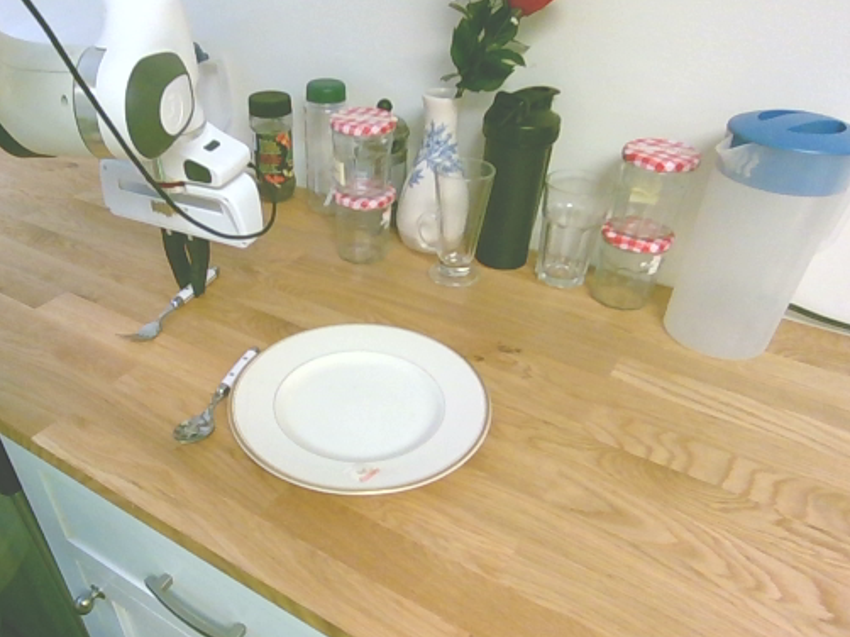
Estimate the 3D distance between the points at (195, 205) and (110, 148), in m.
0.157
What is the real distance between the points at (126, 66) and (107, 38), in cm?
4.2
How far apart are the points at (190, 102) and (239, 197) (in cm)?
10.9
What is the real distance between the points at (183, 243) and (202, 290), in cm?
7.3
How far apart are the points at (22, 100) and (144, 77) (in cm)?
10.7
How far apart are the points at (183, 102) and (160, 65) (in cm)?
4.1
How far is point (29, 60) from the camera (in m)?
0.569
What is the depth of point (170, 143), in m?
0.604
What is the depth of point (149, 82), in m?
0.564
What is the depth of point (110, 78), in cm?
55.5
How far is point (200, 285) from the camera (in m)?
0.832
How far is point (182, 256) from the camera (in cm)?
80.7
